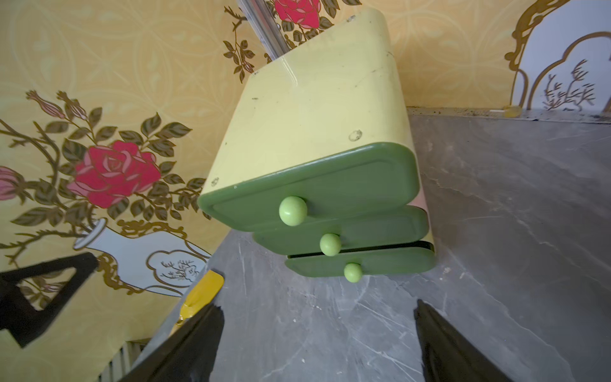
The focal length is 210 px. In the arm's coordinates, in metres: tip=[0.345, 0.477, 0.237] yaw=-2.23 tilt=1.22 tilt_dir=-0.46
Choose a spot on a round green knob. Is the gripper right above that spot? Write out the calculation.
Round green knob: pixel (293, 208)
Going straight down, the gripper lands at: (405, 361)
Gap right in the picture ≈ -0.032 m
Gap up in the picture ≈ 0.080 m
Picture right, in the arm's axes = (cos(yaw), sin(yaw)) = (cos(-2.23), sin(-2.23)) = (-0.612, -0.790)
Picture up, in the arm's axes = (-sin(yaw), cos(yaw)) = (0.790, -0.612)
Move = gap right × picture right + gap up × picture up = -0.032 × (-0.612, -0.790) + 0.080 × (0.790, -0.612) = (0.083, -0.024) m
New position = tip + move = (0.345, 0.477) + (0.083, -0.024) = (0.428, 0.453) m
Distance to move = √(0.083² + (-0.024)²) = 0.086 m
Lined up (within 0.02 m)? 0.086 ≥ 0.02, so no
